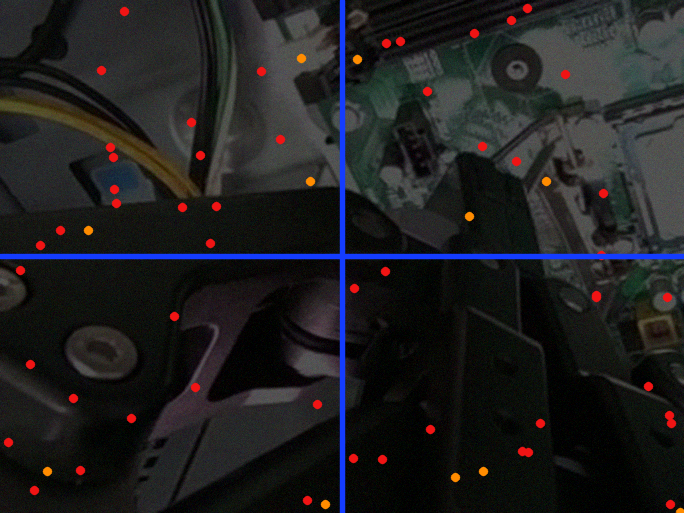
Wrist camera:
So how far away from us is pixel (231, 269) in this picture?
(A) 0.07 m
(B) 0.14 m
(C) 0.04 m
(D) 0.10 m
D

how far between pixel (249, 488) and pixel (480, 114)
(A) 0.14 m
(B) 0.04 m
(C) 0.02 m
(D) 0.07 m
A

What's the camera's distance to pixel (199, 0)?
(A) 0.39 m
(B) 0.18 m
B

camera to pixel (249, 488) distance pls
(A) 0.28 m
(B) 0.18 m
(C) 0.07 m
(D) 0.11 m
C

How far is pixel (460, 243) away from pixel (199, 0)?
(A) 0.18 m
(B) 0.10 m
B

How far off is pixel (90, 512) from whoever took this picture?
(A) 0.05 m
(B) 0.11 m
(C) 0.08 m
C

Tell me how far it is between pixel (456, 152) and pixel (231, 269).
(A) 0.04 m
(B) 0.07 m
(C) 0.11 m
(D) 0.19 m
C

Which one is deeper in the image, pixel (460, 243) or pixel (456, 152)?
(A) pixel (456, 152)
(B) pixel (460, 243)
A

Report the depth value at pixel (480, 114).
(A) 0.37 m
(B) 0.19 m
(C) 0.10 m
B

